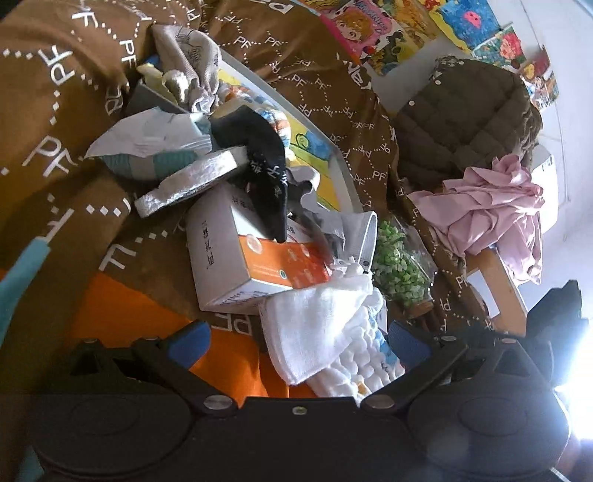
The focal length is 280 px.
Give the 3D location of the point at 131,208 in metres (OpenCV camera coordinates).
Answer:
(-0.098, -0.028, 0.140)

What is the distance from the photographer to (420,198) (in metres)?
0.691

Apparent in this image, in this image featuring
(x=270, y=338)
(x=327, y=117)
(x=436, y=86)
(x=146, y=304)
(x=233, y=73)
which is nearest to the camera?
(x=146, y=304)

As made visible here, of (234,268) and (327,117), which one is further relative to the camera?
(327,117)

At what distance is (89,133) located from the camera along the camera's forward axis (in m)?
0.133

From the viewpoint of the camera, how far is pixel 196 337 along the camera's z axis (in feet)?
0.380

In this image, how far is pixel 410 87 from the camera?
1.021 m

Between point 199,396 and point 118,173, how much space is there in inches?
5.13

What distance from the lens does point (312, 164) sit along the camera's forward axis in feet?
1.547

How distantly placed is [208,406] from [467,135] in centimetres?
99.4

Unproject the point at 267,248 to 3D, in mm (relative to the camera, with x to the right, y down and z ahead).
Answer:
(-21, -5, 180)

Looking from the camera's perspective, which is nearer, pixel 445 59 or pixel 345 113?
pixel 345 113

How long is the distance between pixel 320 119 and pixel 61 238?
1.839ft

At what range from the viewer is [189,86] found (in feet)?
0.659

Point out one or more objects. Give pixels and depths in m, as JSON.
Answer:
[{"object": "white cloth", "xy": [315, 326], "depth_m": 0.189}, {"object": "brown blanket", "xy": [304, 70], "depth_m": 0.490}, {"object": "orange-and-white box", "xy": [256, 259], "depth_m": 0.162}, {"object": "pink garment", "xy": [493, 211], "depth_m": 0.594}, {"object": "black sock", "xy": [265, 167], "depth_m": 0.160}, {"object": "dark quilted jacket", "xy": [463, 122], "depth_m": 0.736}]

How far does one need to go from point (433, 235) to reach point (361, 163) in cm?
24.9

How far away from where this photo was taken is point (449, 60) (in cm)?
76.6

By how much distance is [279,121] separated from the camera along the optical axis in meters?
0.263
